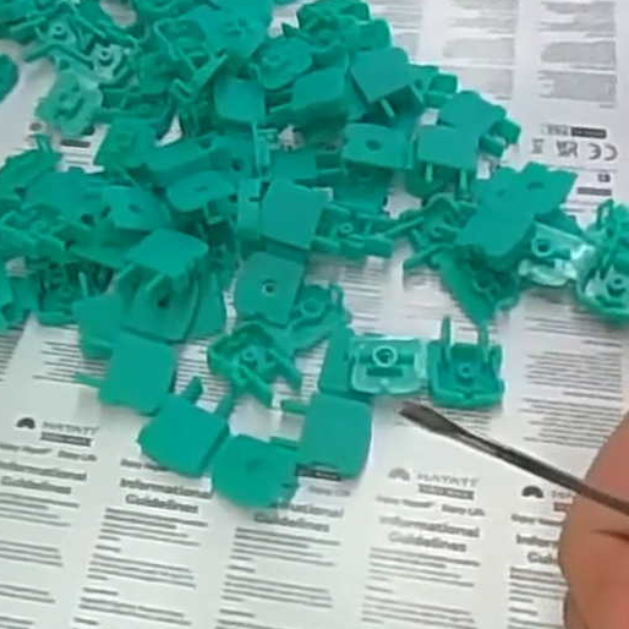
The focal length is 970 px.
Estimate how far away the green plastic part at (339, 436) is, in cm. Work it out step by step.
Endpoints: (346, 397), (328, 475)
Physical size ≈ 2.2 cm
Size in the image = √((346 − 328)² + (475 − 397)²) = 80 px
Depth = focal length × physical size / size in the image = 970 × 2.2 / 80 = 26.7 cm
